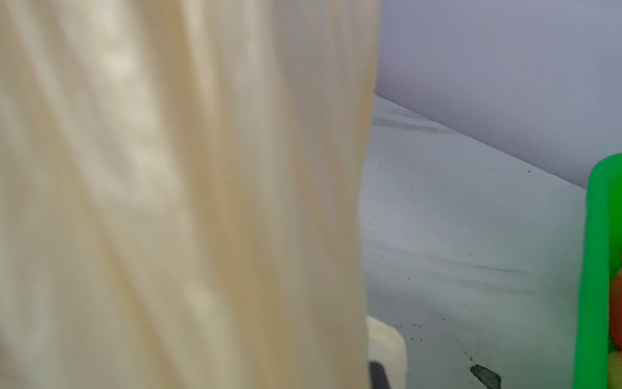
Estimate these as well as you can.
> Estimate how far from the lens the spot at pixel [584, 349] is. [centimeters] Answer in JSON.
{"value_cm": 23.3}
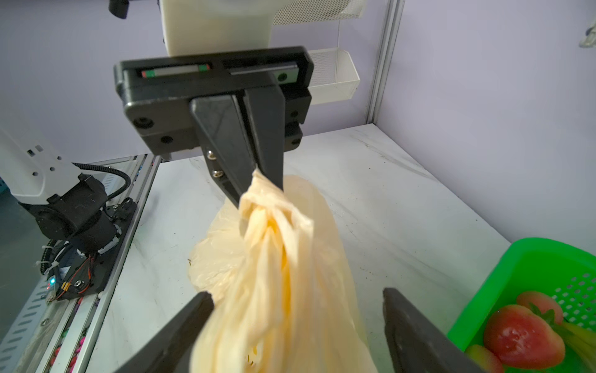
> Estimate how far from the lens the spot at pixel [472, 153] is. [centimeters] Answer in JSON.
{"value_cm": 44.9}
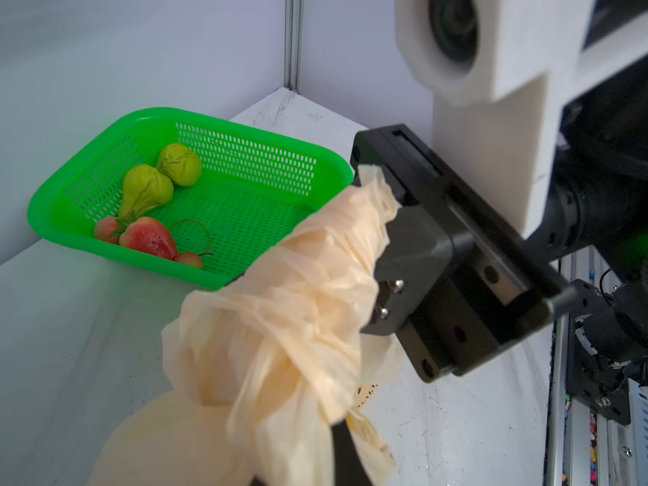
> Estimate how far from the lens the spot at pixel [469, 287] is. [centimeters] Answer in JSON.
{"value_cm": 10.7}
